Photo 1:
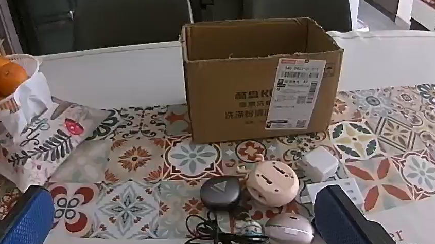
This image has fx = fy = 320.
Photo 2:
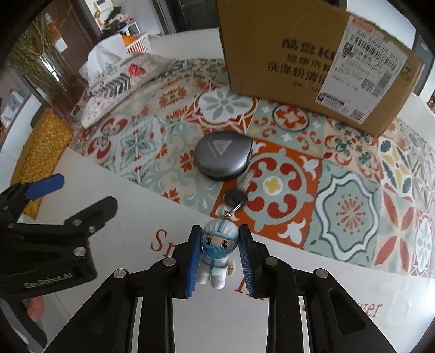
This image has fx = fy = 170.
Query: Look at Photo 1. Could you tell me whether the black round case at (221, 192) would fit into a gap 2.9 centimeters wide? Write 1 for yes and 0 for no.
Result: 0
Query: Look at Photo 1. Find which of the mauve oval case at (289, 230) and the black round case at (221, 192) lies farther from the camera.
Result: The black round case is farther.
